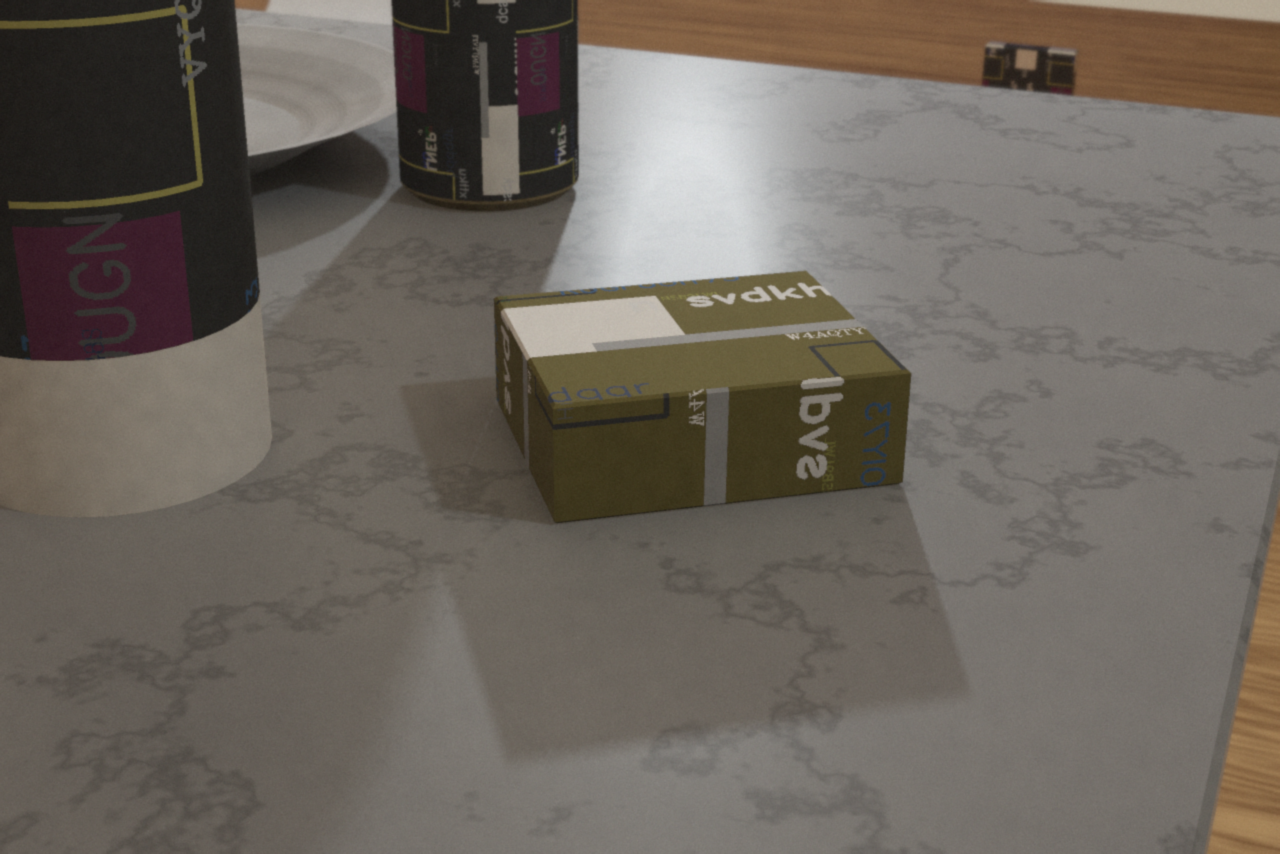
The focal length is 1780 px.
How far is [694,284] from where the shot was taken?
1.575 feet

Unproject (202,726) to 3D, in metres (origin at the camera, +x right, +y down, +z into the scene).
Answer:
(-0.084, 0.058, 0.344)

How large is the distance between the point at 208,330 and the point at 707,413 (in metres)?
0.12

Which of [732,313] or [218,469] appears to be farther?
[732,313]

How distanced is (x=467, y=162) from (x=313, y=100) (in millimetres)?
148

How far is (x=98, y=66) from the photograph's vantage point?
0.38m

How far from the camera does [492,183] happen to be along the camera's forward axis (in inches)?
24.67

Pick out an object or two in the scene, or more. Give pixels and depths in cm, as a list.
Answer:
- box (696, 394): 41.5 cm

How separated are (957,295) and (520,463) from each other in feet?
0.59

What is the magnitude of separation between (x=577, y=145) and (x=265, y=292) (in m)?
0.14

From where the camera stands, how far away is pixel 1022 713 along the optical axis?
0.35 metres

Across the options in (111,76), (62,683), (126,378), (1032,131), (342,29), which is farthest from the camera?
(342,29)

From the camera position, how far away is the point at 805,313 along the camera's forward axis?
0.46 m

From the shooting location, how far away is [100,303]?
0.40 meters

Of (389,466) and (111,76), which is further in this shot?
(389,466)

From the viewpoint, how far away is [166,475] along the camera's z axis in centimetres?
42.3

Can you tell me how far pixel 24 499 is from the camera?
422 mm

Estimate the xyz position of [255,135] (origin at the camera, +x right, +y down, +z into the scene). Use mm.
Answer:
(-153, -116, 708)
